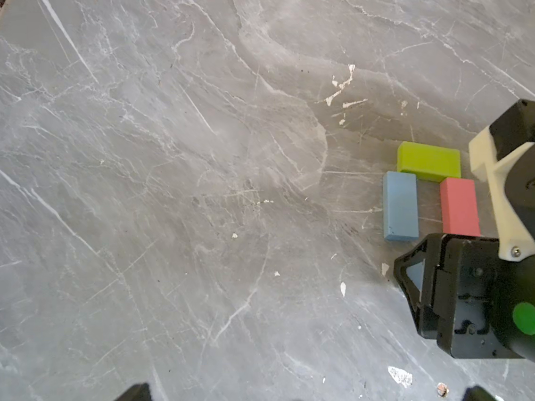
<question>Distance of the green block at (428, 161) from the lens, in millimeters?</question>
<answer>Approximately 312 millimeters</answer>
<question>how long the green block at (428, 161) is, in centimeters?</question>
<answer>Approximately 6.4 centimeters</answer>
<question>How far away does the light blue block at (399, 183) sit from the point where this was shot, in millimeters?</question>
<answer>Approximately 302 millimeters</answer>
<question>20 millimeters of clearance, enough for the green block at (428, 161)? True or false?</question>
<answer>False</answer>
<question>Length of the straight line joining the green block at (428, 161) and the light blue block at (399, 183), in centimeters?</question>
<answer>Approximately 3.9 centimeters</answer>
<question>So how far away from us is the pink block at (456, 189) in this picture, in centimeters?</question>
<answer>Approximately 30.5 centimeters</answer>
